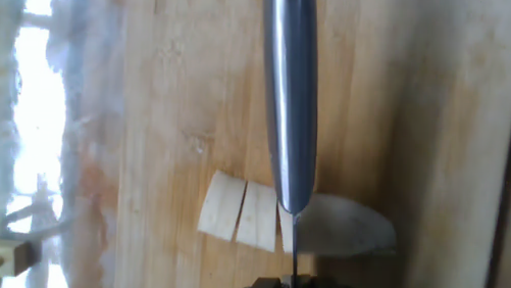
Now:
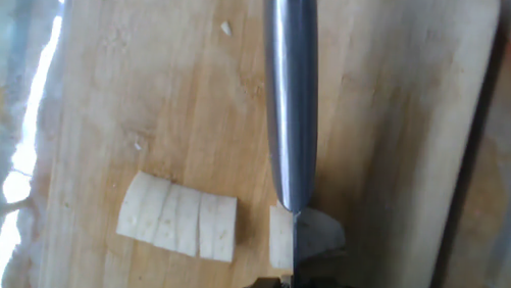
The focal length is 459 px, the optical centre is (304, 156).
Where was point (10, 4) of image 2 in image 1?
[65, 27]
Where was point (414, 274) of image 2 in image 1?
[473, 248]
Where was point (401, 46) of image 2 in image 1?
[443, 29]
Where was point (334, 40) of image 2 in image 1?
[377, 30]
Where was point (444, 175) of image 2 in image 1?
[494, 149]
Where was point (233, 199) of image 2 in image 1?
hidden
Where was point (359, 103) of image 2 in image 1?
[406, 88]
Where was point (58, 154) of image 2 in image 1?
[124, 164]
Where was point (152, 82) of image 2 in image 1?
[208, 87]
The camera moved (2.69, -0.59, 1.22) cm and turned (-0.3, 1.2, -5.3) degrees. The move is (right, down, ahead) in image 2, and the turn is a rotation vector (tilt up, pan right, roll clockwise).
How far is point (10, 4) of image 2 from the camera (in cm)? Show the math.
In image 1: (65, 27)
Lens distortion: small
With the camera's turn undone = (65, 27) rotated by (0.3, -1.2, 5.3) degrees = (66, 1)
Disparity in x = 66 - 10 = 56 px
Pixels from centre = 66 - 304 = -238 px
Depth = (focal length * move right - pixels from centre * move ahead) / disparity = (459 * 2.69 - (-238) * 1.22) / 56 = (1234.71 - (-290.36)) / 56 = 1525.07 / 56 = 27.2 cm
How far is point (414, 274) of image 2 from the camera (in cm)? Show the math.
In image 1: (473, 248)
Lens distortion: small
With the camera's turn undone = (473, 248) rotated by (0.3, -1.2, 5.3) degrees = (453, 259)
Disparity in x = 453 - 414 = 39 px
Pixels from centre = 453 - 304 = 149 px
Depth = (focal length * move right - pixels from centre * move ahead) / disparity = (459 * 2.69 - 149 * 1.22) / 39 = (1234.71 - 181.78) / 39 = 1052.93 / 39 = 27.0 cm
